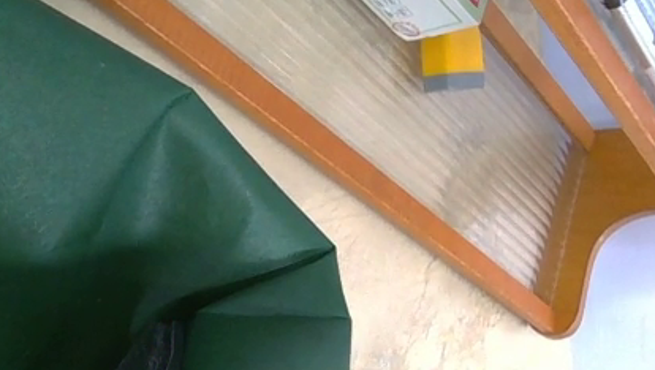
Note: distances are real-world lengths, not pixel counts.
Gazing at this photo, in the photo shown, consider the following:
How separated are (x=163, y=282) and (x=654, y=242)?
1.952ft

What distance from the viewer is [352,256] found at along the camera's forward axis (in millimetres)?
439

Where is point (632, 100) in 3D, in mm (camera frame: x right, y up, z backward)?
(138, 38, -341)

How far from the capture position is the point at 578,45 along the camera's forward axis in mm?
303

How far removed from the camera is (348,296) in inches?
17.17

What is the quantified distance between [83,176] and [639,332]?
2.116 ft

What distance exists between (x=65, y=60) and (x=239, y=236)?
51 mm

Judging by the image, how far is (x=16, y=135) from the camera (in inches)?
5.04

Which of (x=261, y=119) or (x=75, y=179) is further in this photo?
(x=261, y=119)

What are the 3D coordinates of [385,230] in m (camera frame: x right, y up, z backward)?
(0.036, -0.030, -0.465)

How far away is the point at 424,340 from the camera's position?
497mm

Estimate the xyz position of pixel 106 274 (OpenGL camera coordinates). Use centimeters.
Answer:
(-4.7, -1.9, -14.0)

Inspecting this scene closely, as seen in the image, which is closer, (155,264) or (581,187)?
(155,264)

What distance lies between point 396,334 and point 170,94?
36.0 cm

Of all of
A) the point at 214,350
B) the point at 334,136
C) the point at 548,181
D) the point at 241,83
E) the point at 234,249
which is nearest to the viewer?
the point at 214,350

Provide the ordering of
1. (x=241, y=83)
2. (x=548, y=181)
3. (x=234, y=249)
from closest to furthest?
(x=234, y=249), (x=241, y=83), (x=548, y=181)

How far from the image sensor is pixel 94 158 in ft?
0.444

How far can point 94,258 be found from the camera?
138mm

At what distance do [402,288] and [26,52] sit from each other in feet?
1.244

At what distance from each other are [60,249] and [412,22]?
32.7 cm

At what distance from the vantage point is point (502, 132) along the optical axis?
1.842ft

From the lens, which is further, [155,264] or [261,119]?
[261,119]

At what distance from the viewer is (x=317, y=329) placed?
0.478 ft
